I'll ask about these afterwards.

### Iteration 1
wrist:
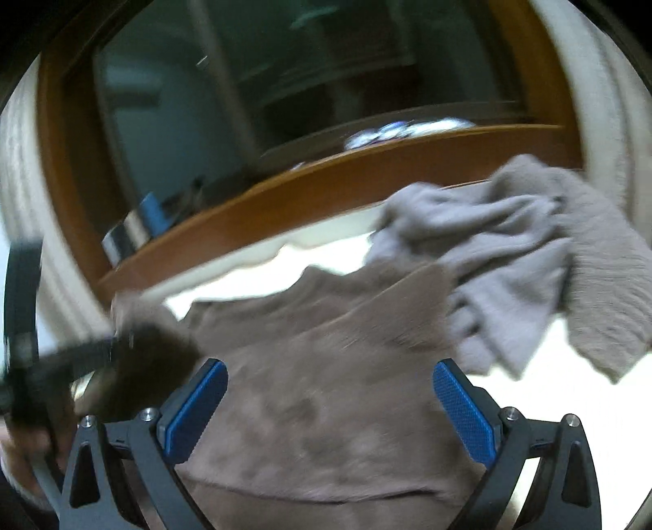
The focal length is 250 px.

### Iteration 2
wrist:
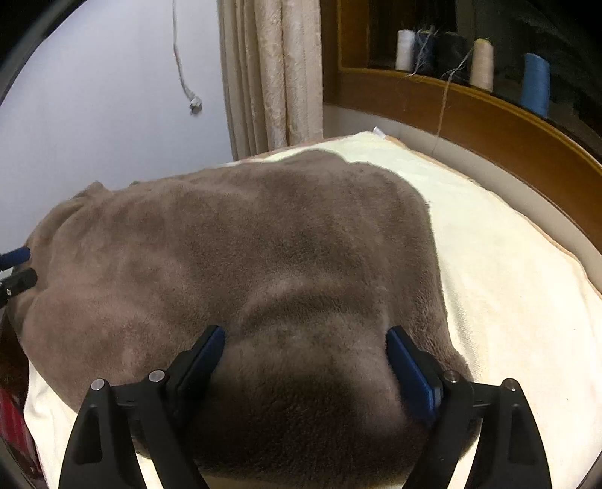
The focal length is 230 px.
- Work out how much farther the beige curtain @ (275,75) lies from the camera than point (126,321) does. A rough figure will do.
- 31 cm.
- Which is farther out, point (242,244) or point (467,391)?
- Point (242,244).
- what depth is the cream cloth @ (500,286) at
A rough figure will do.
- 14 cm.
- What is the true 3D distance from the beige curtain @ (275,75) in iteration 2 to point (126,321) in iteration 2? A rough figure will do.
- 56 cm.
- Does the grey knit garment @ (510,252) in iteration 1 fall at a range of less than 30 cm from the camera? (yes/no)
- Yes.
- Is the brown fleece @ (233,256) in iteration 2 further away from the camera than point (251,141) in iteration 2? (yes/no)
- No.
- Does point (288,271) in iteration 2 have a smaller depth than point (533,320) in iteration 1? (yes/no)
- Yes.
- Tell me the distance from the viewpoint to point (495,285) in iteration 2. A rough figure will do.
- 15 cm.
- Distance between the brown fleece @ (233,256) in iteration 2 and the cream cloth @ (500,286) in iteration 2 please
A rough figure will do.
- 21 cm.
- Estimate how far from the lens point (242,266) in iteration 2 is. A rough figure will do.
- 12 cm.
